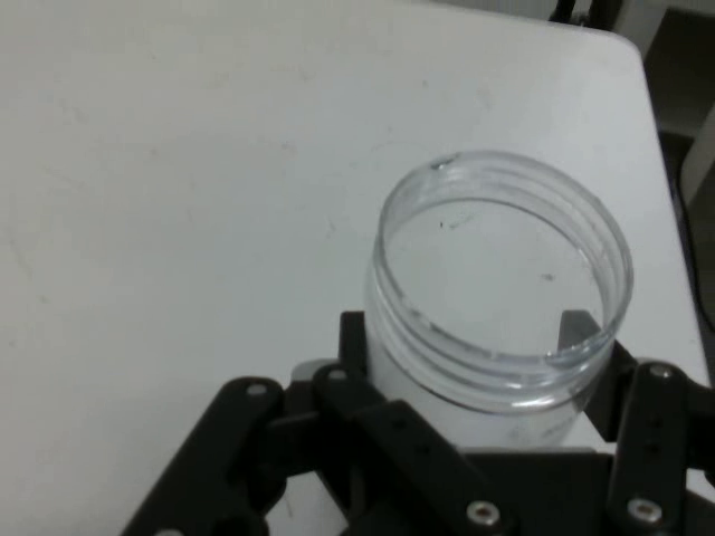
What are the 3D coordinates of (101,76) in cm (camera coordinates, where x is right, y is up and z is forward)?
(-18.4, 13.7, 48.9)

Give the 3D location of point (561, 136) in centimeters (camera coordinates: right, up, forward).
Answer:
(14.5, 9.3, 48.5)

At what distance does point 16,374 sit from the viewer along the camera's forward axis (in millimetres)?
334

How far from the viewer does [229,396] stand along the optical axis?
13.9 centimetres

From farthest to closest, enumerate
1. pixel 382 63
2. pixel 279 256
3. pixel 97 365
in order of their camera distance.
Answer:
pixel 382 63 → pixel 279 256 → pixel 97 365

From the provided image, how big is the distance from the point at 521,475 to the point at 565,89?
46.1cm

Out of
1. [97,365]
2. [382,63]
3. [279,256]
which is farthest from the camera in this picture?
[382,63]

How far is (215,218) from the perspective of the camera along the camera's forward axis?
409mm

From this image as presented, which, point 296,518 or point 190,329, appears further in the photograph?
point 190,329

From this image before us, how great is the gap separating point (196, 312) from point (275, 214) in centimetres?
8.4

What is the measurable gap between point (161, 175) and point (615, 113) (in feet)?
1.086

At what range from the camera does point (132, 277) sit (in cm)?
37.6

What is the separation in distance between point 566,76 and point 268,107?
0.237m

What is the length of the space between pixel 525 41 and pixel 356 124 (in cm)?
18.4

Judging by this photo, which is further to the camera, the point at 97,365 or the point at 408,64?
the point at 408,64

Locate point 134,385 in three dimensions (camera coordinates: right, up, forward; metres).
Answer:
(-0.110, -0.058, 0.334)

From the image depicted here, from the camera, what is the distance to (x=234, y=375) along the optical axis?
0.342 metres

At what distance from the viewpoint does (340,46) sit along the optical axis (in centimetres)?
53.9

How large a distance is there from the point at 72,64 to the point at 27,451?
30.3 cm

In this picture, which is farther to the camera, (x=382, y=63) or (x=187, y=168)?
(x=382, y=63)

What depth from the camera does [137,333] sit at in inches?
13.91

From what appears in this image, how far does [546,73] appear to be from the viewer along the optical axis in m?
0.536

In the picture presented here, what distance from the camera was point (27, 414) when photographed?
0.321m
